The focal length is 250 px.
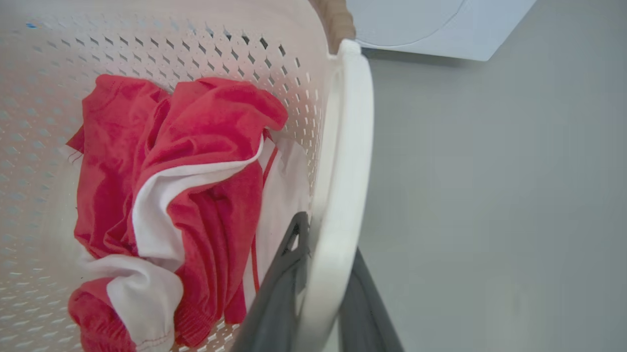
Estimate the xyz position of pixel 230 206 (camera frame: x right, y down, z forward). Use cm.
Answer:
(-5.2, 1.9, 15.1)

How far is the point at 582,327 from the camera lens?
21.8cm

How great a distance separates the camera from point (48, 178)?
0.217m

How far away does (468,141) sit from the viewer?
10.74 inches

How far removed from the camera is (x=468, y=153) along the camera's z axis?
0.270m

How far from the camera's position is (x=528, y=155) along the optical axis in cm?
26.9

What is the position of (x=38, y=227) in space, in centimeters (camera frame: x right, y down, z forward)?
(-25.0, 4.6, 20.8)

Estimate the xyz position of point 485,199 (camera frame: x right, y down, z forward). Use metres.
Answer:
(0.184, 0.026, 0.259)

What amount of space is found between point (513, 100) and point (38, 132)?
48.5 centimetres

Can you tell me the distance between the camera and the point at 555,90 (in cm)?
29.0

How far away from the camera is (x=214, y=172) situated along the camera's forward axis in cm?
13.6

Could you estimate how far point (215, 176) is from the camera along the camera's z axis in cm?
13.8

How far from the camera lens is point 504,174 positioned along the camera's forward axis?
0.265 meters
